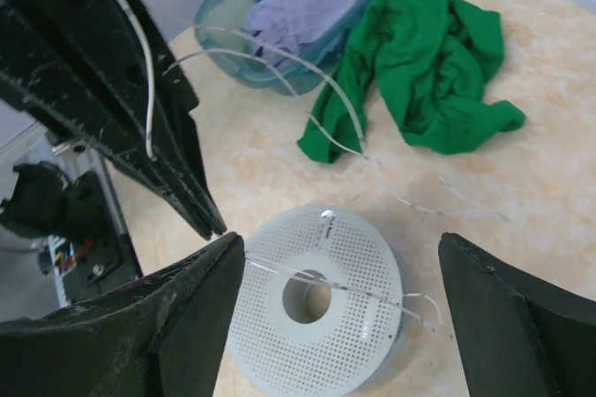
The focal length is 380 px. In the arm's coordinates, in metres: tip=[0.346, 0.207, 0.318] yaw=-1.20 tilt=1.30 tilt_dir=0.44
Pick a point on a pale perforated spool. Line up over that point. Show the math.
Pale perforated spool: at (318, 357)
Going straight down, the gripper lands at: (418, 317)
Error right in the picture: about -0.092 m
Error up in the picture: about -0.041 m
Picture right, in the arm's axes = (cos(yaw), sin(yaw)) = (cos(-1.20), sin(-1.20)) = (0.362, -0.932)
Picture up, in the arm's axes = (-sin(yaw), cos(yaw)) = (0.932, 0.362)
Move = error right * picture right + error up * picture up = -0.092 * (0.362, -0.932) + (-0.041) * (0.932, 0.362) = (-0.072, 0.071) m
Goal = tip + move = (0.346, 0.207) + (-0.072, 0.071) = (0.274, 0.278) m
Length of the move = sqrt((-0.072)^2 + 0.071^2) = 0.101 m
Already lined up (within 0.02 m)? 0.101 >= 0.02, so no
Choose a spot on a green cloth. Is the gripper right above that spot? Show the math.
Green cloth: at (424, 44)
Going straight down, the gripper lands at: (418, 317)
Error right in the picture: about 0.037 m
Error up in the picture: about 0.319 m
Picture right, in the arm's axes = (cos(yaw), sin(yaw)) = (cos(-1.20), sin(-1.20)) = (0.362, -0.932)
Picture up, in the arm's axes = (-sin(yaw), cos(yaw)) = (0.932, 0.362)
Move = error right * picture right + error up * picture up = 0.037 * (0.362, -0.932) + 0.319 * (0.932, 0.362) = (0.311, 0.081) m
Goal = tip + move = (0.346, 0.207) + (0.311, 0.081) = (0.657, 0.288) m
Length of the move = sqrt(0.311^2 + 0.081^2) = 0.321 m
Lined up (within 0.02 m)? 0.321 >= 0.02, so no
